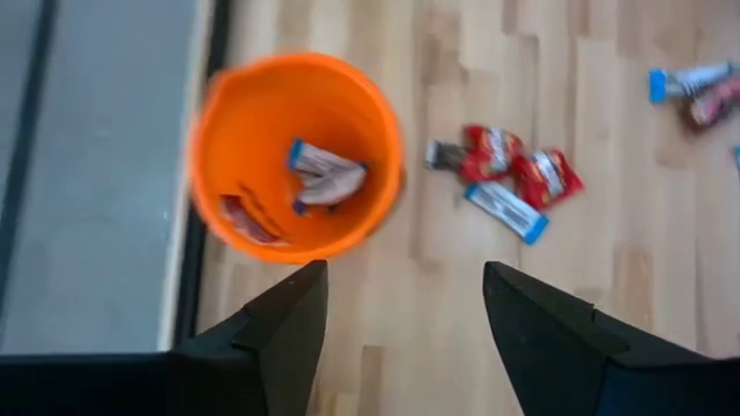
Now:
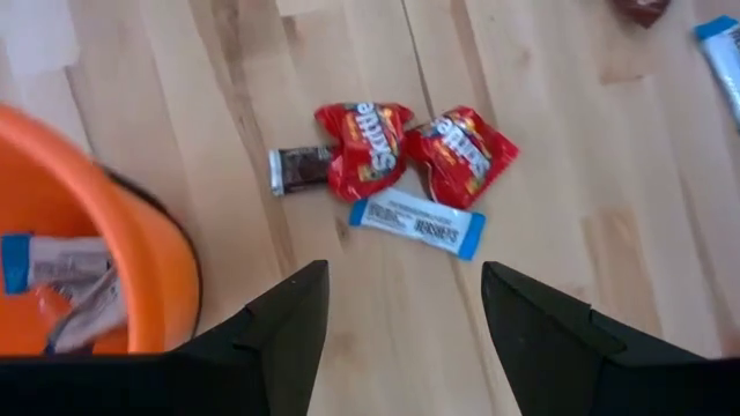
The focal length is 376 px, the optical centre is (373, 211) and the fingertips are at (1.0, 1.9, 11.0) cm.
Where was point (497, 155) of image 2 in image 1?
[569, 185]
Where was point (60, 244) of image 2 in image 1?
[316, 150]
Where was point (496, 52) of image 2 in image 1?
[588, 124]
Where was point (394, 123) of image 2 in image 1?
[512, 146]
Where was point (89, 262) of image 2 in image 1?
[323, 165]
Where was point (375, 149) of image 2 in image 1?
[495, 157]
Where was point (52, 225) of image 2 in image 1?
[314, 139]
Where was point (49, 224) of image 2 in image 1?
[312, 138]
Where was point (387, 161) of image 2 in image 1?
[501, 166]
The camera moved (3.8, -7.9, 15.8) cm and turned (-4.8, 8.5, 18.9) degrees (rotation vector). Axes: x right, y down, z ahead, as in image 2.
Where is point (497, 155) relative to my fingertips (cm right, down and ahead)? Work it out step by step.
Match in image 1: (569, 185)
Lens distortion: small
With the camera's turn undone = (569, 185) rotated by (4.8, -8.5, -18.9) degrees = (483, 105)
Disparity in y = 105 − 155 = -50 px
Pixels from centre = 105 − 211 = -106 px
Depth = (focal length × move down − pixels from centre × move ahead) ÷ disparity = (376 × (-7.9) − (-106) × 15.8) ÷ (-50) = (-2970.4 − (-1674.8)) ÷ (-50) = -1295.6 ÷ (-50) = 25.9 cm
Right of the camera = (x − centre x) × depth ÷ focal length = (497 − 373) × 25.9 ÷ 376 = 8.5 cm
Down from the camera = (y − centre y) × depth ÷ focal length = (155 − 211) × 25.9 ÷ 376 = -3.9 cm
Offset = (right, down, depth) − fingertips = (8.5, -3.9, 25.9) − (1.0, 1.9, 11.0) = (7.5, -5.8, 14.9) cm
Between the fingers? no
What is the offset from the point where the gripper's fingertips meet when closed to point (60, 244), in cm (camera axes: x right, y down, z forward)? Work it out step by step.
Match in image 1: (316, 150)
Lens distortion: small
With the camera's turn undone = (316, 150) rotated by (4.8, -8.5, -18.9) degrees = (234, 147)
Disparity in x = 234 − 60 = 174 px
Pixels from centre = 234 − 373 = -139 px
Depth = (focal length × move right − pixels from centre × move ahead) ÷ disparity = (376 × 3.8 − (-139) × 15.8) ÷ 174 = (1428.8 − (-2196.2)) ÷ 174 = 3625 ÷ 174 = 20.8 cm
Right of the camera ≈ -17.5 cm
Down from the camera ≈ 1.9 cm
Offset = (right, down, depth) − fingertips = (-17.5, 1.9, 20.8) − (1.0, 1.9, 11.0) = (-18.5, 0.0, 9.8) cm
Between the fingers? no
